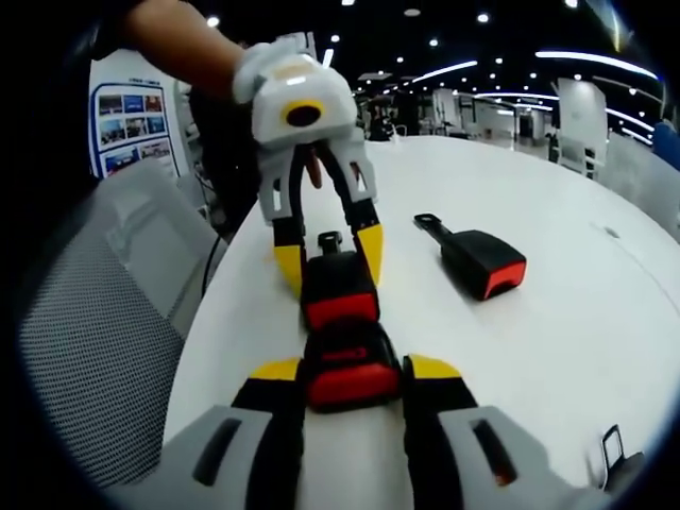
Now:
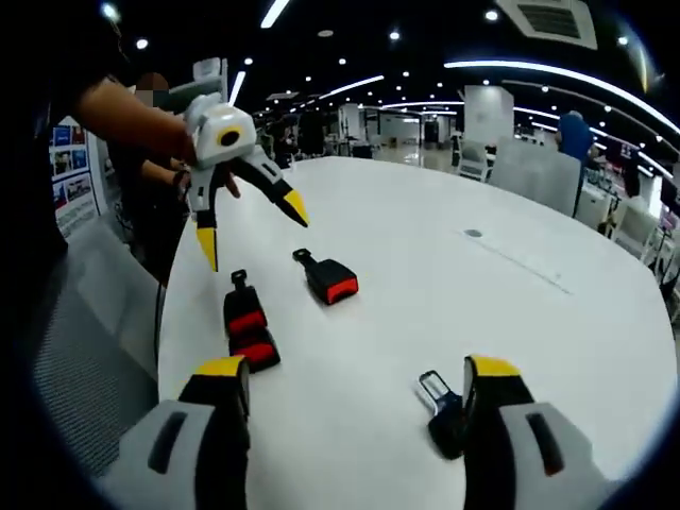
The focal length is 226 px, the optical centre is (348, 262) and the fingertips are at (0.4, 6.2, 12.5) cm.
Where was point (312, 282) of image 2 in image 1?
[458, 260]
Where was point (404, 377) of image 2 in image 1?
[584, 433]
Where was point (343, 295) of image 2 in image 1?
[505, 287]
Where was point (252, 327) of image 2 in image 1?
[352, 321]
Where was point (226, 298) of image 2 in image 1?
[309, 264]
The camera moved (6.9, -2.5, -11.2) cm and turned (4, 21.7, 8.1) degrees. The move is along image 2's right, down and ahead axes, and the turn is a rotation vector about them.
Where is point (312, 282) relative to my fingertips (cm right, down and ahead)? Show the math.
Same point in image 1: (458, 260)
Lens distortion: too large to triangulate
Depth by eye ≈ 30.3 cm
Right of the camera = (x - centre x) × depth / focal length = (312 - 348) × 30.3 / 226 = -4.8 cm
Down from the camera = (y - centre y) × depth / focal length = (282 - 262) × 30.3 / 226 = 2.7 cm
From the fingertips = (right, down, depth) - fingertips = (-4.8, 2.7, 30.3) - (0.4, 6.2, 12.5) = (-5.2, -3.5, 17.8) cm
If I closed now, would that point be between the fingertips? no
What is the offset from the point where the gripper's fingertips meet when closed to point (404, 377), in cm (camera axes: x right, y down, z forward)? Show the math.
Same point in image 1: (584, 433)
Lens distortion: too large to triangulate
Depth by eye ≈ 19.2 cm
Right of the camera ≈ 5.4 cm
Down from the camera ≈ 11.1 cm
From the fingertips = (right, down, depth) - fingertips = (5.4, 11.1, 19.2) - (0.4, 6.2, 12.5) = (5.0, 4.9, 6.7) cm
If I closed now, would that point be between the fingertips? no
